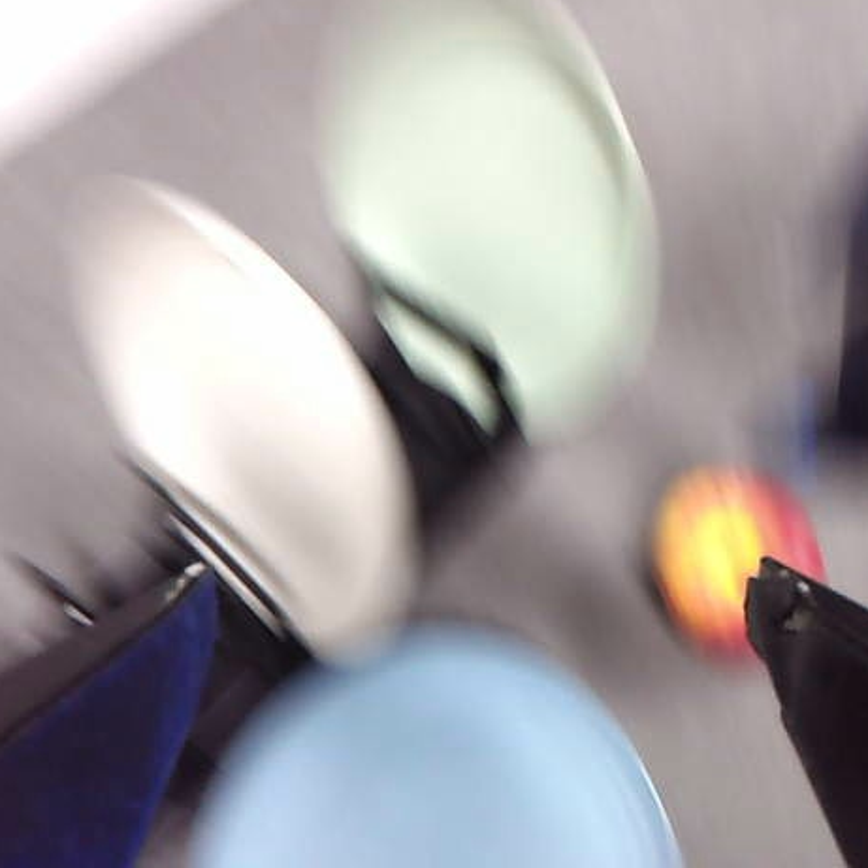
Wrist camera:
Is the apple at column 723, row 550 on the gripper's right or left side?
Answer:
Looks like right.
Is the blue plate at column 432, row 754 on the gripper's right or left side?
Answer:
Looks like left.
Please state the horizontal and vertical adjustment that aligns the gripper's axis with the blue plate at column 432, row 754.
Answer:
It's 25 millimetres left and 216 millimetres down in the gripper's frame.
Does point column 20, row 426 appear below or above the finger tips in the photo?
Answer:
Point column 20, row 426 appears above the finger tips in the photo.
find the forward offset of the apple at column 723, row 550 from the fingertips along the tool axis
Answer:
Around 209 millimetres to go.
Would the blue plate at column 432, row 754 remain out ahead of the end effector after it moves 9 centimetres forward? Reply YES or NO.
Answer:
YES.
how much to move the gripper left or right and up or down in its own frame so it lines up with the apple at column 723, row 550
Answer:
The alignment correction needed for the apple at column 723, row 550 in the tool frame is 102 millimetres right and 110 millimetres down.
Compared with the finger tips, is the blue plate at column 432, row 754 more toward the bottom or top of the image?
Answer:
The blue plate at column 432, row 754 is closer to the bottom edge than the finger tips.
